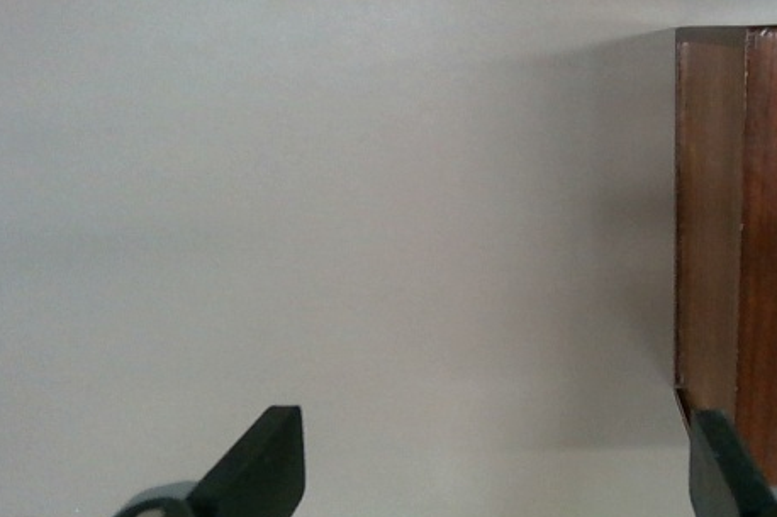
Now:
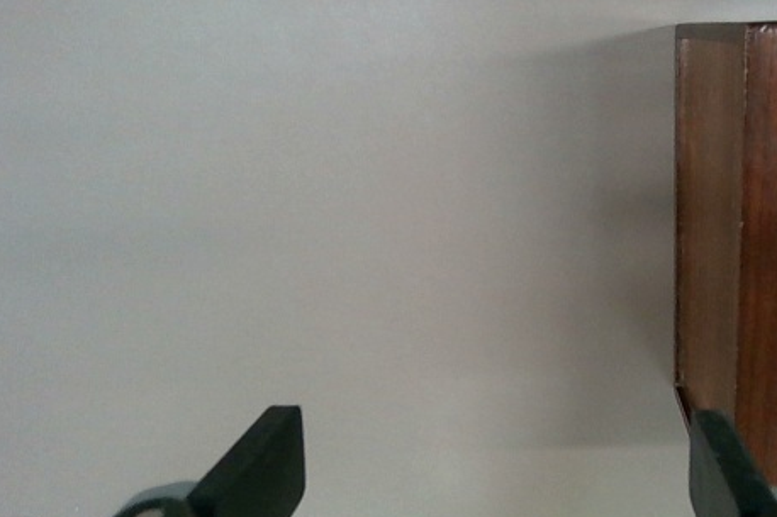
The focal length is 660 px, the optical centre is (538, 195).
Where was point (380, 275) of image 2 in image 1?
[381, 277]
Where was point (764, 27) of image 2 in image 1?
[764, 31]
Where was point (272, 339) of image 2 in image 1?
[273, 341]
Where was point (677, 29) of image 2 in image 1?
[678, 32]
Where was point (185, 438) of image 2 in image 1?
[186, 439]
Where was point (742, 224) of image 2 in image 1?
[742, 227]
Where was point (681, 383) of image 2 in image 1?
[681, 386]
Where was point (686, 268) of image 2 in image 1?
[686, 270]
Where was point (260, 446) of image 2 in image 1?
on the gripper
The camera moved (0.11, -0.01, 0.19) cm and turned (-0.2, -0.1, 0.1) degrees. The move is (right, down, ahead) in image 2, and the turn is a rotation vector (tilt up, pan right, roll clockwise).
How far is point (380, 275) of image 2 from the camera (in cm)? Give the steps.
Match in image 1: (381, 277)
Lens distortion: small
With the camera's turn undone = (381, 277) rotated by (0.2, 0.1, -0.1) degrees = (382, 275)
Shift in x = 382 - 380 = 2 px, too small to triangulate
Estimated depth: about 62.4 cm
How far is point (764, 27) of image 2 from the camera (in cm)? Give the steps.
Match in image 1: (764, 31)
Lens distortion: small
With the camera's turn undone = (764, 31) rotated by (0.2, 0.1, -0.1) degrees = (765, 28)
Shift in x = 765 - 764 = 1 px, too small to triangulate
Estimated depth: about 35.8 cm
